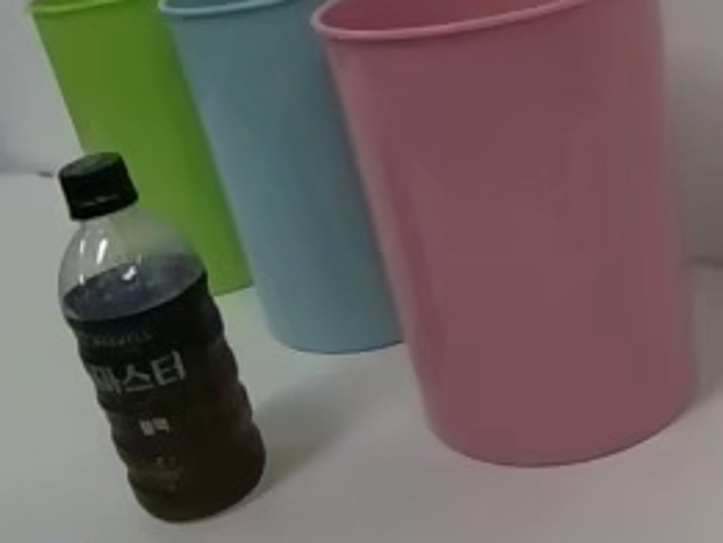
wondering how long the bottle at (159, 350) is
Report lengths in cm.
Around 18.6 centimeters, longest side.

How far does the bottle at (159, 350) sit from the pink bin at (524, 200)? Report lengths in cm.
approx 18.2 centimeters

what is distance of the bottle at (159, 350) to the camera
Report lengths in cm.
The bottle at (159, 350) sits about 50.3 centimeters away.

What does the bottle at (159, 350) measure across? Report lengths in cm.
My estimate is 6.6 centimeters.

